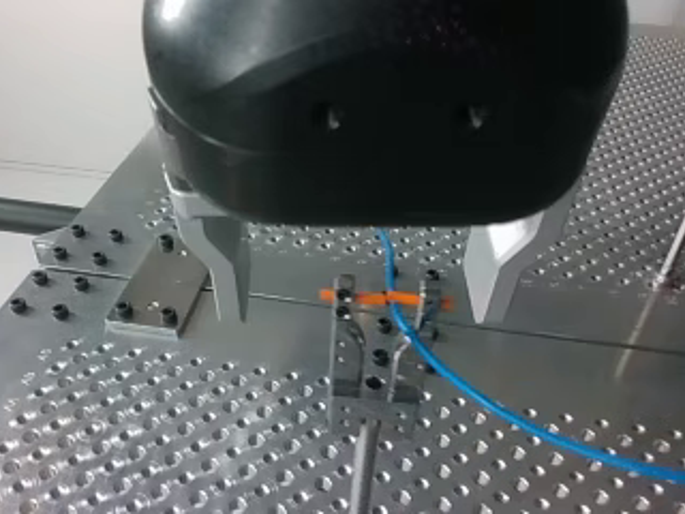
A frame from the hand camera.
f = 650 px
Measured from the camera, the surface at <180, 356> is 15.7 in away.
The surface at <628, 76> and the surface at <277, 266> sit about 22.5 in from each other.
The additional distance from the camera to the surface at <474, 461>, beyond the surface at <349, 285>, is 5.9 in.
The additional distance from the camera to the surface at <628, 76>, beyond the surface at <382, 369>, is 16.5 in.
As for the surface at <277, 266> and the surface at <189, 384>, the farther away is the surface at <277, 266>.
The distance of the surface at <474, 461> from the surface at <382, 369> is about 3.1 in.
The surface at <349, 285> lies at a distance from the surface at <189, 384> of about 8.5 in.
